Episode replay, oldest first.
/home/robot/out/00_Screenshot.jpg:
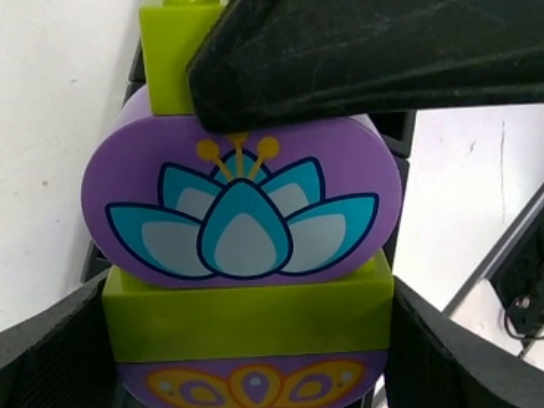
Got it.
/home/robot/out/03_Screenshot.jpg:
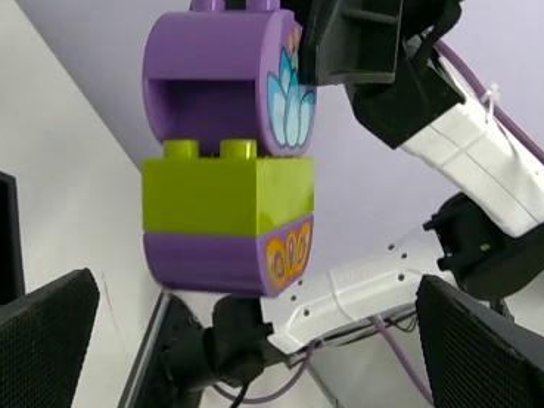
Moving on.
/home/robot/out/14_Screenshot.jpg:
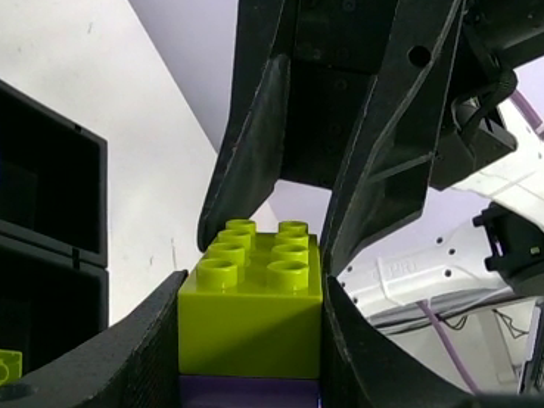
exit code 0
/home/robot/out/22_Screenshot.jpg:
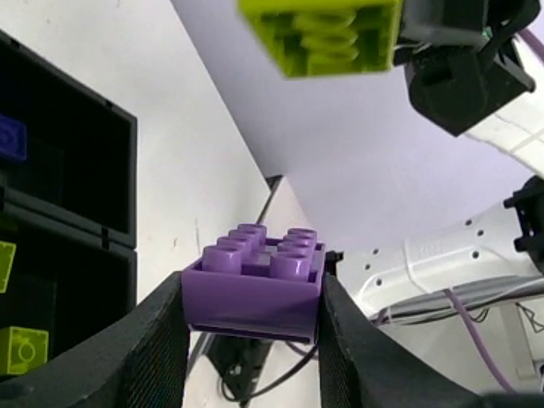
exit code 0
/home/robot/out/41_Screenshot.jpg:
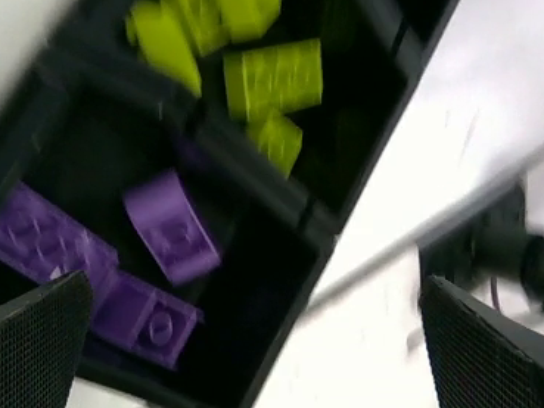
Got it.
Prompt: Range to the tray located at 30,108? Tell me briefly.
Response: 24.9 cm from the camera.

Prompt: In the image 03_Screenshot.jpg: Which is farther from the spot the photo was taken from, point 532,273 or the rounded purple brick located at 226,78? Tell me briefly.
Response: Point 532,273, I'd say.

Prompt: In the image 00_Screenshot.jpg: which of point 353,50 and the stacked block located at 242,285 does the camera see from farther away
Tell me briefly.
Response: The more distant is the stacked block located at 242,285.

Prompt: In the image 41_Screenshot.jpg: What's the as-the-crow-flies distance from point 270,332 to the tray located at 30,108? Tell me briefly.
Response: Around 16.8 cm, point to point.

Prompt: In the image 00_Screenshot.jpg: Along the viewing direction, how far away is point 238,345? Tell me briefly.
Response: 12.9 cm or so.

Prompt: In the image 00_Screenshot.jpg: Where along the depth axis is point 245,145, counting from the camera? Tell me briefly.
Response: I'd say 10.7 cm.

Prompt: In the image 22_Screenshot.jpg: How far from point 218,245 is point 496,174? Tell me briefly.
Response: About 77.3 cm apart.

